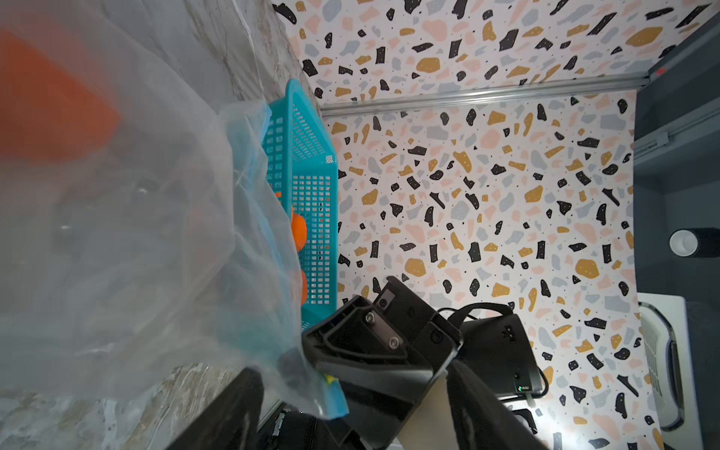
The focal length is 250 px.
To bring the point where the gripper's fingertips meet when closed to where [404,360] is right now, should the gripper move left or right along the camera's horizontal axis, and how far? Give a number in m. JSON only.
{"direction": "right", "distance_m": 0.027}

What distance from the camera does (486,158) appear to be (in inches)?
30.07

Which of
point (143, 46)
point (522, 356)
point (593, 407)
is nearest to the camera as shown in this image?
point (522, 356)

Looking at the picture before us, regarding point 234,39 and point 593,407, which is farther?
point 593,407

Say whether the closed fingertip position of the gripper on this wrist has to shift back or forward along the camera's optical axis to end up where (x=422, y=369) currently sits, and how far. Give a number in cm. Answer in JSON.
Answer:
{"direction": "forward", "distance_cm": 4.3}

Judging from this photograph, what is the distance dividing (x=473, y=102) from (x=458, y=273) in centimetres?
48.5

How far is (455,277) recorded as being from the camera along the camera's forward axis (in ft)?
2.479

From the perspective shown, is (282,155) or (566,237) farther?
(566,237)

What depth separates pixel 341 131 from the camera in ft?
2.746

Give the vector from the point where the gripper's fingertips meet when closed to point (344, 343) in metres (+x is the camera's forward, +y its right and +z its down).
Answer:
(0.050, -0.006, 0.008)

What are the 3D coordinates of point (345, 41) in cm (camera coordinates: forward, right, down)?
(59.0, -2.5, -42.3)

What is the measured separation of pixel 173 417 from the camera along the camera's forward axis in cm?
25.3

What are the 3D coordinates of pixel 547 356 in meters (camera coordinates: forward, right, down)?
(0.696, 0.530, 0.314)

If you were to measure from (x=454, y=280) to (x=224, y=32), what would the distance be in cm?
73.6

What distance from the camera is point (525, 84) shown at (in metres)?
0.720

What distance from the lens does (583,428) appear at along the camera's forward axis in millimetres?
654

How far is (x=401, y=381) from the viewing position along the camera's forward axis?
0.134m

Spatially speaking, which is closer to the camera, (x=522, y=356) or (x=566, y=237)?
(x=522, y=356)

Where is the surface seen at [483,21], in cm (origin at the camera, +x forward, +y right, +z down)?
(53.5, 27.1, -42.4)

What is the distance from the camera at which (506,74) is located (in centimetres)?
68.0

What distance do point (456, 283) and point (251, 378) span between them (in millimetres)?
752

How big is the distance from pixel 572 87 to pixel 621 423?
842 mm

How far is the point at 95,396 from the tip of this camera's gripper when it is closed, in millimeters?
222

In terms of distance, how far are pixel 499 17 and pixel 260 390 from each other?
73.0 centimetres

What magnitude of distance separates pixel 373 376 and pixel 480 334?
0.443ft

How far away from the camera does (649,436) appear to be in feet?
2.073

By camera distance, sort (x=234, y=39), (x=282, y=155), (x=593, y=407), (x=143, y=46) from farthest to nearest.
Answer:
(x=593, y=407), (x=234, y=39), (x=282, y=155), (x=143, y=46)
